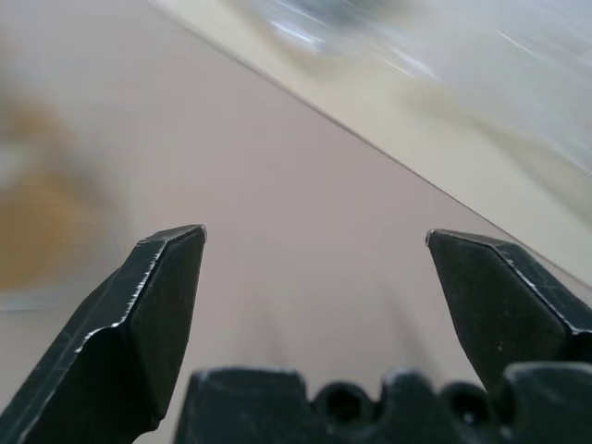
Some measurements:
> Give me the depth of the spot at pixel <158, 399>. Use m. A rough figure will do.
0.07 m.
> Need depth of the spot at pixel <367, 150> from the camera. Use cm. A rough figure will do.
27 cm.
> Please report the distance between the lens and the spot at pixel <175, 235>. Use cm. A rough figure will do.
8 cm.
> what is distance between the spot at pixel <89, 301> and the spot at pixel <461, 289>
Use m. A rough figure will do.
0.08 m.
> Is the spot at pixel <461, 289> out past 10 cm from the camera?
No.
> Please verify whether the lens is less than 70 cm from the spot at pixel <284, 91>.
Yes.
